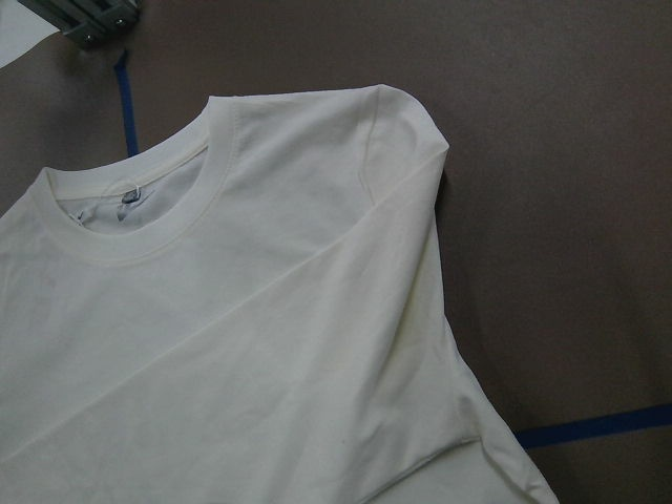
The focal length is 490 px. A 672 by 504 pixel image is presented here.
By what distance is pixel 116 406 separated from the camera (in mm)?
354

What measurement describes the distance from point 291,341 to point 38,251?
0.797ft

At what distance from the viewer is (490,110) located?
304 millimetres

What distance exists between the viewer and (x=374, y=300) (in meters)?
0.308

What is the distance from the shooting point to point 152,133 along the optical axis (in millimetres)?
386

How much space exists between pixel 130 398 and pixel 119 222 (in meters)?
0.135

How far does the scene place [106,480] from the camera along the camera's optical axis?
1.134 ft

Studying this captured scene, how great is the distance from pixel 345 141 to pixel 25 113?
0.309 metres

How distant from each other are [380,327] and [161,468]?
18.3 centimetres

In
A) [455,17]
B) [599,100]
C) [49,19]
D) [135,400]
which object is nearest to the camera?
[599,100]

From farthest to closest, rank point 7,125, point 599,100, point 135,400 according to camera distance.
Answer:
point 7,125, point 135,400, point 599,100

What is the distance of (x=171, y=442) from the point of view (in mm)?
334

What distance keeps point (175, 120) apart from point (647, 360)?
355mm

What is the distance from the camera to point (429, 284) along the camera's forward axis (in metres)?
0.295

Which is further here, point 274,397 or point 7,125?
point 7,125

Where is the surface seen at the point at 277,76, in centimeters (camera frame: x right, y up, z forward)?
(-4.4, 12.9, 35.8)

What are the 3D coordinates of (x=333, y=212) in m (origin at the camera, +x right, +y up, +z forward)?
(-0.003, 0.026, 0.327)

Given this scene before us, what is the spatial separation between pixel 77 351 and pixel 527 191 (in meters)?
0.345

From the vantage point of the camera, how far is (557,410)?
0.873ft

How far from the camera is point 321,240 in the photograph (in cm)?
32.6

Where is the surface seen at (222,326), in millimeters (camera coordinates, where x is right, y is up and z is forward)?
(-80, -53, 339)

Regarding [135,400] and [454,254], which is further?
[135,400]

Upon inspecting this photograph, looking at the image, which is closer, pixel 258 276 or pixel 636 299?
pixel 636 299
